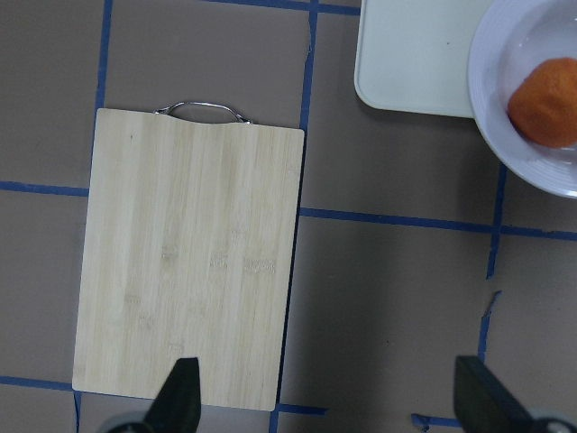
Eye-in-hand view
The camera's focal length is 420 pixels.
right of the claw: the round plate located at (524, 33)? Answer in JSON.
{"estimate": true}
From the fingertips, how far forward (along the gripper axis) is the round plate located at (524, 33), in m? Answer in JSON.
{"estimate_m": 0.272}
